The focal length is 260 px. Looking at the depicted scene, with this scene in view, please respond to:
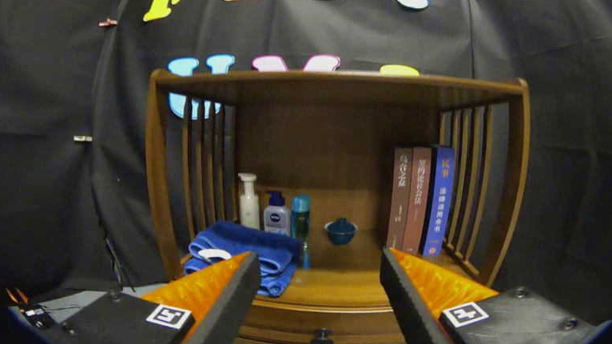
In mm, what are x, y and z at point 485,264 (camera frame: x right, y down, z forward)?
(295, 191, 338)

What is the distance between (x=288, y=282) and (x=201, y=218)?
0.765ft

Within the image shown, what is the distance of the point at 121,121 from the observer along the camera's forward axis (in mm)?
1010

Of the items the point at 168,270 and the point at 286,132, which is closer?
the point at 168,270

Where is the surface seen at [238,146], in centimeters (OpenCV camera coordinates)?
(-18.4, -7.7, 69.0)

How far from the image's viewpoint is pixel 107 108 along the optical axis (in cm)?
97.6

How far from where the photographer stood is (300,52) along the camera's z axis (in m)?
0.928

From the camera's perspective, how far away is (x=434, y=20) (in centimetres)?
87.9

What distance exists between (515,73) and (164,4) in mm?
1724

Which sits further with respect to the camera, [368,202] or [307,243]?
[368,202]

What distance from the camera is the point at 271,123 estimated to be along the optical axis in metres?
0.675

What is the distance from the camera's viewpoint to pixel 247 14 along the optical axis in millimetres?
939

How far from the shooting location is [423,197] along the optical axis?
490 millimetres

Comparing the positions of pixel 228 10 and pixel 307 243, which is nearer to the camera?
pixel 307 243

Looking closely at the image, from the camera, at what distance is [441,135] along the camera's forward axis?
0.618m

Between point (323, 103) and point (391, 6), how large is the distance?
2.576 feet

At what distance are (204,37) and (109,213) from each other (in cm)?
110.0
